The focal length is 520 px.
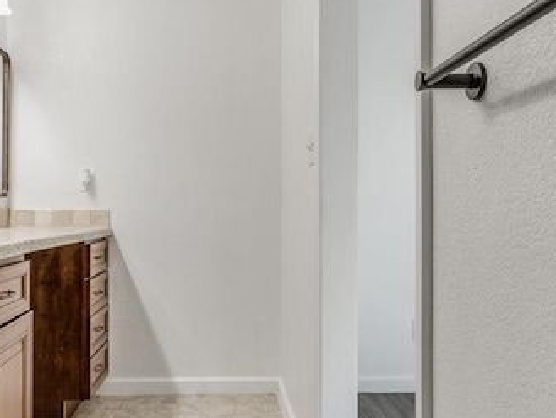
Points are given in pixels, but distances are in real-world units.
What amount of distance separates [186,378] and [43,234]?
1291 millimetres

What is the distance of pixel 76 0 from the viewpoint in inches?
105

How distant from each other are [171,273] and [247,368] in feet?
2.15

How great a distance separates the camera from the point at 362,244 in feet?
9.68

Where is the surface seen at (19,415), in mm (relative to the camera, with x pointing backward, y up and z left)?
(-1455, -604, 759)

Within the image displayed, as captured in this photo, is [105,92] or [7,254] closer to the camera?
[7,254]

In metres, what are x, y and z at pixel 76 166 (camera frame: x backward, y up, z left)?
(-2.69, 0.23, 1.09)

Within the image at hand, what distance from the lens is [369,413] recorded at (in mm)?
2623

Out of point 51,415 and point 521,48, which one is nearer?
point 521,48

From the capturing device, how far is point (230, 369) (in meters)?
2.85

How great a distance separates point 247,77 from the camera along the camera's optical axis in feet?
9.32

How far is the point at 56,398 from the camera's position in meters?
2.20

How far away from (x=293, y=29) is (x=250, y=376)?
180 cm

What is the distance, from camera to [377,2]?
2.93 metres

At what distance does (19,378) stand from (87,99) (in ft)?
5.48

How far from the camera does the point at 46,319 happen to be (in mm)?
2160

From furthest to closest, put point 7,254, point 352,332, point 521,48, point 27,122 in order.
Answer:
point 27,122 > point 352,332 > point 7,254 > point 521,48

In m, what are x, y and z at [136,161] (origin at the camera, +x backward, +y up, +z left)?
(-2.75, 0.26, 0.78)

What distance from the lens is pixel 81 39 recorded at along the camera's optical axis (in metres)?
2.69

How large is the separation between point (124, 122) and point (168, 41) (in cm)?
50

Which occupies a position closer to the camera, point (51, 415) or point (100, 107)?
point (51, 415)

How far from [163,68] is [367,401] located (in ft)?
6.68

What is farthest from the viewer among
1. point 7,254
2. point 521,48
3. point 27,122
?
point 27,122
